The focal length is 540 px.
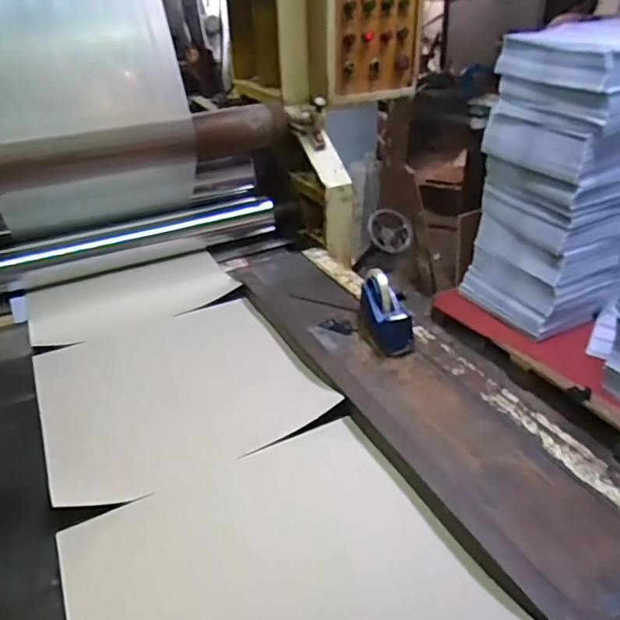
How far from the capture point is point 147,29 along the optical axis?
1.135m

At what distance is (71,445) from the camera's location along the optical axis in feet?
2.751

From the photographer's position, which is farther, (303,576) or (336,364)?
(336,364)

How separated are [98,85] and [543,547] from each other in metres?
1.173

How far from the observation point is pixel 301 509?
0.767 metres

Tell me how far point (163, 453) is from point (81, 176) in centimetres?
71.4

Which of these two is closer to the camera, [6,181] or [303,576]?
[303,576]

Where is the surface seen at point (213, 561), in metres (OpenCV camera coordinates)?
(-0.133, 0.344, 0.738)

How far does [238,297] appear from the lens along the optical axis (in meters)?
1.216

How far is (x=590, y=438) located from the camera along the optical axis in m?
1.917

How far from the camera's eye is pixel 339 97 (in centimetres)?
140.3

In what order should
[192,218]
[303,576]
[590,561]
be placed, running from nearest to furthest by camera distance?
[590,561]
[303,576]
[192,218]

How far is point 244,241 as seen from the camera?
4.900ft

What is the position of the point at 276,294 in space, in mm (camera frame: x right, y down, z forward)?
(-73, -34, 1192)

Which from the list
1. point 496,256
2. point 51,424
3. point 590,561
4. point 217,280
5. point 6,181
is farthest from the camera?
point 496,256

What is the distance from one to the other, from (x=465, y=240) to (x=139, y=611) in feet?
7.467

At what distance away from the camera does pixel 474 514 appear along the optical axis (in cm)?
66.8

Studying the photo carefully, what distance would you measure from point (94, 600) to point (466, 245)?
2.271 metres

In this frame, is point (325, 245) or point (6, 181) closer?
point (6, 181)

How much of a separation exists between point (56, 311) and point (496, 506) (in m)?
0.980

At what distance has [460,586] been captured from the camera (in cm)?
64.7

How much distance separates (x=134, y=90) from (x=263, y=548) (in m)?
0.962

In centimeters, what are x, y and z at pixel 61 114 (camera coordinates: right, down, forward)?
(-52.7, -41.5, 114.7)
